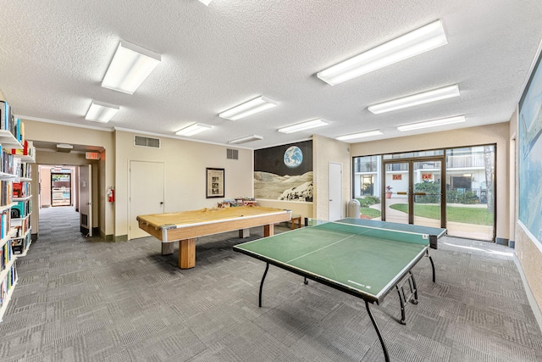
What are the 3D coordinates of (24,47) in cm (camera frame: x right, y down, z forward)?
(-244, -133, 220)

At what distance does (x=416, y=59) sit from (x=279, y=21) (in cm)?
164

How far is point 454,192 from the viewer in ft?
19.0

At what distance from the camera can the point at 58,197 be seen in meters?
14.0

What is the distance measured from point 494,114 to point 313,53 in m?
4.44

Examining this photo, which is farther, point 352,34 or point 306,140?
point 306,140

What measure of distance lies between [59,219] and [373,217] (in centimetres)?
1172

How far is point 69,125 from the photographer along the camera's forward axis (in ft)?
16.4

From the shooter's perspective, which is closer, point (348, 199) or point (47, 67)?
point (47, 67)

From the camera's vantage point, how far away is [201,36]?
2090 mm

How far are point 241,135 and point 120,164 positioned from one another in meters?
3.09

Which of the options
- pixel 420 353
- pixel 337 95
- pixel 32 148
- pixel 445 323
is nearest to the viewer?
pixel 420 353

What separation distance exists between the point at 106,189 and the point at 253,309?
4.87m

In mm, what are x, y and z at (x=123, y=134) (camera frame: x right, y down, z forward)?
(-3626, -1143, 5430)

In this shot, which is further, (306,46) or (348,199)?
(348,199)

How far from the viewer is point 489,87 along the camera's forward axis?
318 cm

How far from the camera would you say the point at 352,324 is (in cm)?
224

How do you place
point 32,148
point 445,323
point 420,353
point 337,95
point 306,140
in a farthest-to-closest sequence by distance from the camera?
point 306,140, point 32,148, point 337,95, point 445,323, point 420,353

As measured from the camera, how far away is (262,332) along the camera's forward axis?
6.92 feet

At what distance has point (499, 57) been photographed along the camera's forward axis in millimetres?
2418

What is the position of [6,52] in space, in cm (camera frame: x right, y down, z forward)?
(-273, -132, 228)

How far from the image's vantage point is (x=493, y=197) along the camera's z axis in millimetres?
5203

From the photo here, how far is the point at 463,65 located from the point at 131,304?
15.7 ft
